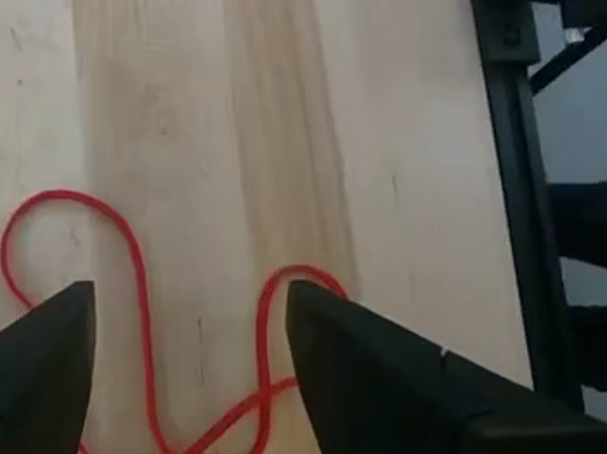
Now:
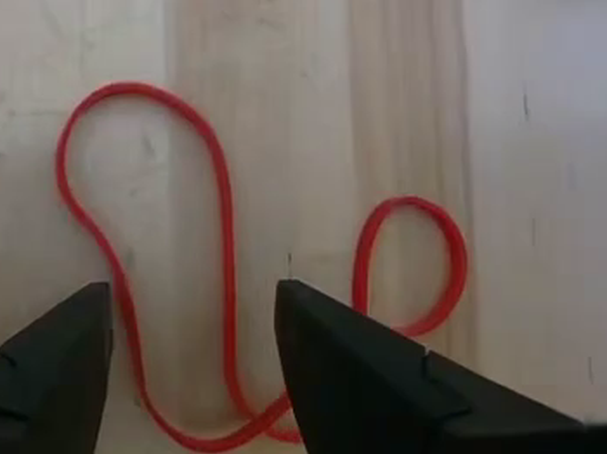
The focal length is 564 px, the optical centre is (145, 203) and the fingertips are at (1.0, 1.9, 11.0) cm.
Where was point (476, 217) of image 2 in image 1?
[360, 280]
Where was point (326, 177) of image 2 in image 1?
[226, 254]
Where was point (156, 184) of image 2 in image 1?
[83, 269]
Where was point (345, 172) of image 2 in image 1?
[243, 249]
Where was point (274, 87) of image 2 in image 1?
[177, 184]
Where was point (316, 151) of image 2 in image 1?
[217, 233]
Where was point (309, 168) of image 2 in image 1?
[211, 248]
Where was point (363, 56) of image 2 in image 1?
[250, 154]
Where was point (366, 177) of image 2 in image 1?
[261, 252]
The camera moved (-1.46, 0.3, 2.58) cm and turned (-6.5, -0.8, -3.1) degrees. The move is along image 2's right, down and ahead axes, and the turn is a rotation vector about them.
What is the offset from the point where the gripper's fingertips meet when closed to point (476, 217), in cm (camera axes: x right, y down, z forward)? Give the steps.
Same point in image 1: (360, 280)
Lens distortion: small
Corrected for the turn = (360, 280) rotated by (6.5, 0.8, 3.1) degrees = (364, 227)
Disparity in x = 364 - 476 = -112 px
Pixels from centre = 364 - 145 = 219 px
Depth = (focal length * move right - pixels from centre * move ahead) / disparity = (564 * (-1.46) - 219 * 2.58) / (-112) = (-823.44 - 565.02) / (-112) = -1388.46 / (-112) = 12.4 cm
Right of the camera = (x - centre x) * depth / focal length = (476 - 145) * 12.4 / 564 = 7.3 cm
Down from the camera = (y - centre y) * depth / focal length = (217 - 203) * 12.4 / 564 = 0.3 cm
From the fingertips = (right, down, depth) - fingertips = (7.3, 0.3, 12.4) - (1.0, 1.9, 11.0) = (6.3, -1.6, 1.4) cm
Between the fingers? no
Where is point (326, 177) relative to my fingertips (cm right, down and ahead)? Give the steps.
Same point in image 1: (226, 254)
Lens distortion: small
Corrected for the turn = (226, 254) rotated by (6.5, 0.8, 3.1) degrees = (233, 194)
Disparity in x = 233 - 326 = -93 px
Pixels from centre = 233 - 145 = 88 px
Depth = (focal length * move right - pixels from centre * move ahead) / disparity = (564 * (-1.46) - 88 * 2.58) / (-93) = (-823.44 - 227.04) / (-93) = -1050.48 / (-93) = 11.3 cm
Right of the camera = (x - centre x) * depth / focal length = (326 - 145) * 11.3 / 564 = 3.6 cm
Down from the camera = (y - centre y) * depth / focal length = (177 - 203) * 11.3 / 564 = -0.5 cm
From the fingertips = (right, down, depth) - fingertips = (3.6, -0.5, 11.3) - (1.0, 1.9, 11.0) = (2.6, -2.4, 0.3) cm
Between the fingers? no
